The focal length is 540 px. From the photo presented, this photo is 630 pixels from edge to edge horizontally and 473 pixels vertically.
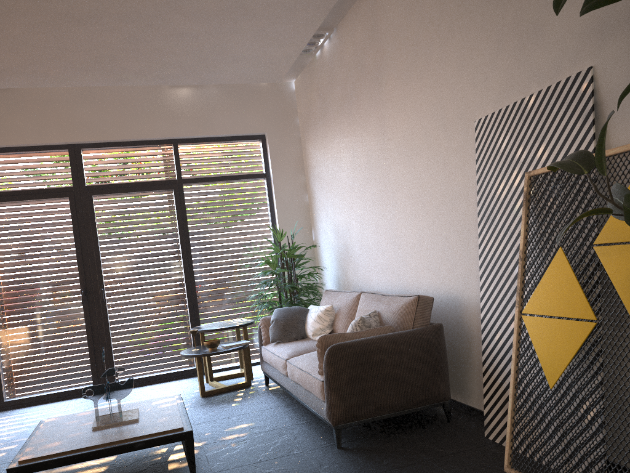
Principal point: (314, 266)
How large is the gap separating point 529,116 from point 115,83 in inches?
182

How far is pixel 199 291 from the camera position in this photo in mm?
6788

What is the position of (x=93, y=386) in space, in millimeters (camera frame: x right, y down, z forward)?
(-1529, 826, 3754)

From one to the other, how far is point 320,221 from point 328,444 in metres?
3.47

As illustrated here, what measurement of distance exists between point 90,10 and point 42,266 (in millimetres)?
3113

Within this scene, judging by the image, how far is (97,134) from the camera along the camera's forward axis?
6.30 meters

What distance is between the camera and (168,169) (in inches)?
264

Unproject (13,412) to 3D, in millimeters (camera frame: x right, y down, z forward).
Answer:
(-3251, 1576, 5868)

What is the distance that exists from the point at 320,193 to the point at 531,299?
4001mm

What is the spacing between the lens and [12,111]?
19.8 feet

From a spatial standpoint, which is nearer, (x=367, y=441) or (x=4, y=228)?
(x=367, y=441)

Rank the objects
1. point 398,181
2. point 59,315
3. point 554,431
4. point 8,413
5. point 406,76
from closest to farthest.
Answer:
1. point 554,431
2. point 406,76
3. point 398,181
4. point 8,413
5. point 59,315

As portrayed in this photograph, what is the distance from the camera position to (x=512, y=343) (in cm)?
320

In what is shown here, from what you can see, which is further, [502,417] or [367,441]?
[367,441]

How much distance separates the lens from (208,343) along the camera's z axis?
5.60 metres

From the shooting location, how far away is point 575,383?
100 inches

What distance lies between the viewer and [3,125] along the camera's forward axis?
237 inches

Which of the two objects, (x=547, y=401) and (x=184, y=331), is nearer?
(x=547, y=401)

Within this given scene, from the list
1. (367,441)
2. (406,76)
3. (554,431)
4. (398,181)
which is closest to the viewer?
(554,431)

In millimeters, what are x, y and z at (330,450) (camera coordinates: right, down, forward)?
(99, 1209, 3583)

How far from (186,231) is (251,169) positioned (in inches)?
46.3

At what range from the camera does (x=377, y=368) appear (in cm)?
364

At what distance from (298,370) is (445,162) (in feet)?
6.27
